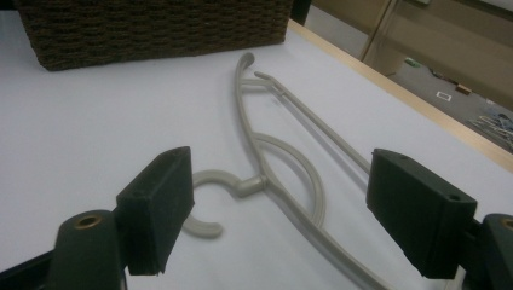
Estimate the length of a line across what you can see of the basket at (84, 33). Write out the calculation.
Actual size ≈ 36.9 cm
Edge pixels: (28, 35), (283, 35)
Size in pixels = 283 - 28 = 255 px
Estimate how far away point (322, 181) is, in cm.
26.3
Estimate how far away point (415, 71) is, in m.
2.206
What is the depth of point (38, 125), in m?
0.257
